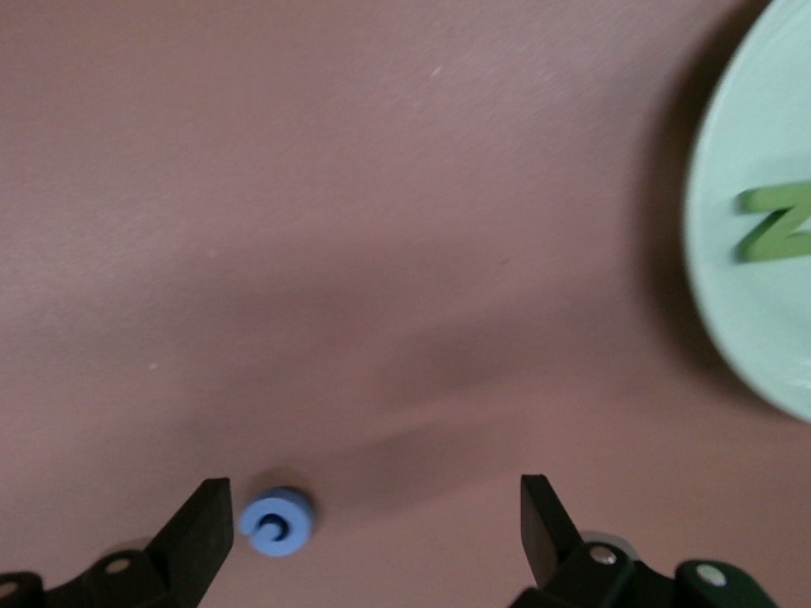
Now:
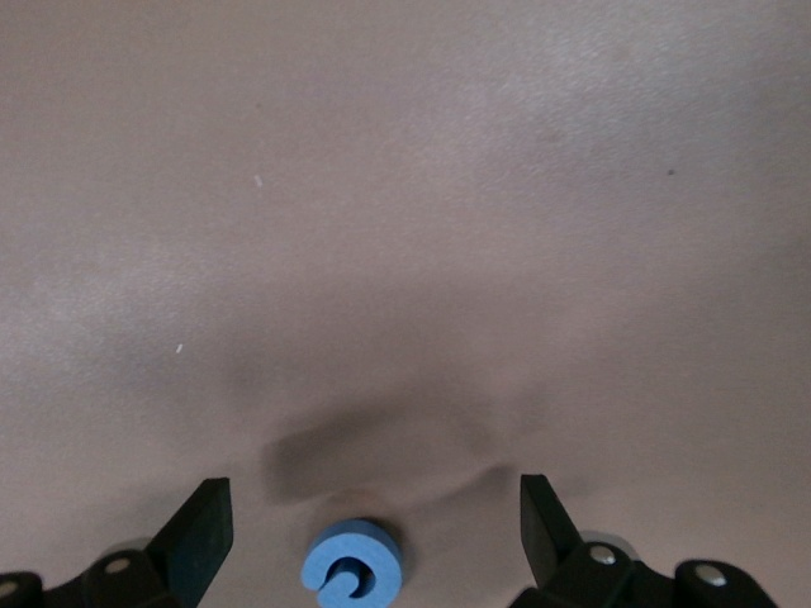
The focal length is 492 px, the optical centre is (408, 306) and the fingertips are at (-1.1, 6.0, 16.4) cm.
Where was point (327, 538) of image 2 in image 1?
[259, 500]
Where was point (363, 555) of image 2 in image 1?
[284, 512]
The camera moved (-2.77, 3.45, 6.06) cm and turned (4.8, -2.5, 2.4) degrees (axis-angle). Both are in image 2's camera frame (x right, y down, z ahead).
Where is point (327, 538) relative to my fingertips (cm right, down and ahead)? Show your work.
In image 1: (259, 500)
Lens distortion: small
Corrected for the turn = (259, 500) rotated by (-4.8, 2.5, -2.4) degrees = (286, 553)
Disparity in x = 286 - 327 = -41 px
Pixels from centre = 286 - 408 = -122 px
Depth = (focal length * move right - pixels from centre * move ahead) / disparity = (492 * (-2.77) - (-122) * 6.06) / (-41) = (-1362.84 - (-739.32)) / (-41) = -623.52 / (-41) = 15.2 cm
Right of the camera = (x - centre x) * depth / focal length = (327 - 408) * 15.2 / 492 = -2.5 cm
Down from the camera = (y - centre y) * depth / focal length = (538 - 306) * 15.2 / 492 = 7.2 cm
From the fingertips = (right, down, depth) - fingertips = (-2.5, 7.2, 15.2) - (-1.1, 6.0, 16.4) = (-1.4, 1.2, -1.2) cm
Between the fingers? maybe
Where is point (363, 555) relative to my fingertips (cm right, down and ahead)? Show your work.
In image 1: (284, 512)
Lens distortion: small
Corrected for the turn = (284, 512) rotated by (-4.8, 2.5, -2.4) degrees = (312, 565)
Disparity in x = 312 - 363 = -51 px
Pixels from centre = 312 - 408 = -96 px
Depth = (focal length * move right - pixels from centre * move ahead) / disparity = (492 * (-2.77) - (-96) * 6.06) / (-51) = (-1362.84 - (-581.76)) / (-51) = -781.08 / (-51) = 15.3 cm
Right of the camera = (x - centre x) * depth / focal length = (363 - 408) * 15.3 / 492 = -1.4 cm
Down from the camera = (y - centre y) * depth / focal length = (555 - 306) * 15.3 / 492 = 7.7 cm
From the fingertips = (right, down, depth) - fingertips = (-1.4, 7.7, 15.3) - (-1.1, 6.0, 16.4) = (-0.3, 1.7, -1.1) cm
Between the fingers? maybe
